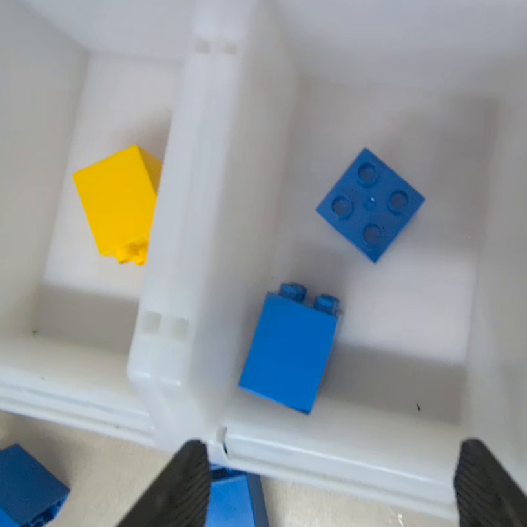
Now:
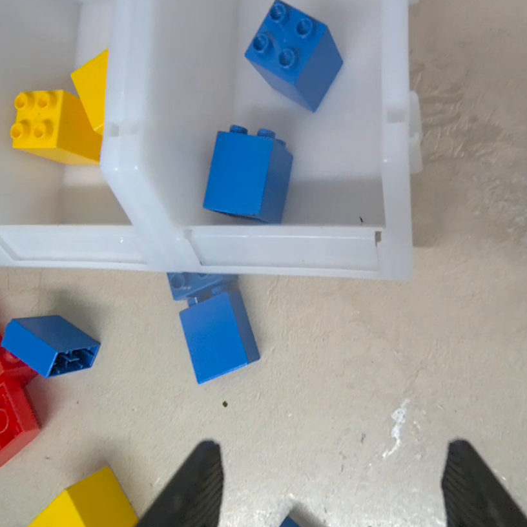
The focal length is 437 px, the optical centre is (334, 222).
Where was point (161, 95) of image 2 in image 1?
[215, 272]
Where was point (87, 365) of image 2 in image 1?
[51, 518]
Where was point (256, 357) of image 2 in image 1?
out of view
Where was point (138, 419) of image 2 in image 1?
out of view
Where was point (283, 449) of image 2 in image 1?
out of view
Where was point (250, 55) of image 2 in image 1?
[323, 212]
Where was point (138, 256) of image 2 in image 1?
[143, 427]
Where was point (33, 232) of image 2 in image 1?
[5, 379]
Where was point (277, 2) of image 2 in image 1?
[366, 156]
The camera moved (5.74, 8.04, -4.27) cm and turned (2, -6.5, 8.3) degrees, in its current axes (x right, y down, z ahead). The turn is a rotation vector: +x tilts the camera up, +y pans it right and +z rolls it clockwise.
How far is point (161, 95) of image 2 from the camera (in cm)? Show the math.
In image 1: (215, 272)
Lens distortion: small, but non-square pixels can throw off triangulation
Depth by eye: about 19.8 cm
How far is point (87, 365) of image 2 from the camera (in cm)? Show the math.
In image 1: (51, 518)
Lens distortion: small, but non-square pixels can throw off triangulation
Depth by eye: about 26.7 cm
